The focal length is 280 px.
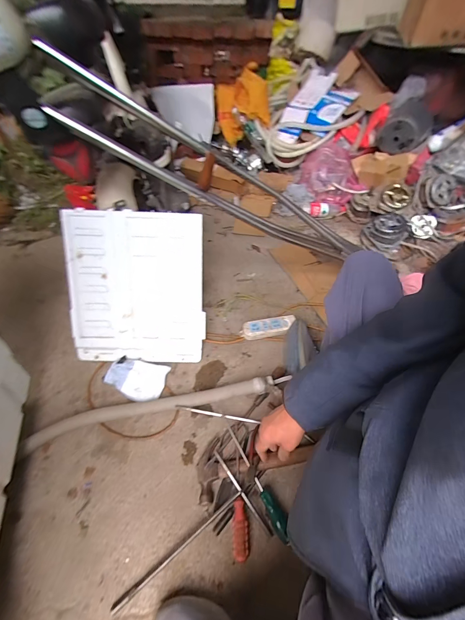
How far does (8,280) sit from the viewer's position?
1031mm

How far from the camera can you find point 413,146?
1.154 m

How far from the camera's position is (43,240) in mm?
1158

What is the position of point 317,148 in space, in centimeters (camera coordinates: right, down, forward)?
(40.0, -76.2, 133.5)

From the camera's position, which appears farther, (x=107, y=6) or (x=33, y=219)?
(x=33, y=219)

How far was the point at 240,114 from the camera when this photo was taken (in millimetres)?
1355

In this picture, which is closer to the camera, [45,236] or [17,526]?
[17,526]

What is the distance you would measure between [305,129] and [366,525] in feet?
4.984

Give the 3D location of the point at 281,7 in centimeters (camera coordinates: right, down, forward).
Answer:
(22.4, -137.5, 128.7)

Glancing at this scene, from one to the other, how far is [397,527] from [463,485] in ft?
0.199

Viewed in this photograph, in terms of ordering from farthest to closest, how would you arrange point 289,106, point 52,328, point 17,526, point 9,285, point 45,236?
point 289,106 → point 45,236 → point 9,285 → point 52,328 → point 17,526

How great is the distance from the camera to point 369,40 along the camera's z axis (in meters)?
1.261

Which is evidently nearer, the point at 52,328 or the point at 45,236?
the point at 52,328

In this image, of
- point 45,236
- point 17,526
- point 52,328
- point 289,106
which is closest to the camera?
point 17,526

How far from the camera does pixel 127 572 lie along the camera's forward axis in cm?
53.1

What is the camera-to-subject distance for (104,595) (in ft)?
1.680

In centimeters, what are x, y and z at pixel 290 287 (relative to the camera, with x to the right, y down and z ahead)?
(20.4, -8.0, 98.8)

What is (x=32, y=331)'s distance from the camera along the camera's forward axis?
0.905m

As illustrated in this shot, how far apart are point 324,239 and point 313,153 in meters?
0.746

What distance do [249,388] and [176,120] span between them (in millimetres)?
1443

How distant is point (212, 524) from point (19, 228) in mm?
1367

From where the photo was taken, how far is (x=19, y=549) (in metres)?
0.542

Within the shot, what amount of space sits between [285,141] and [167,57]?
2.339ft
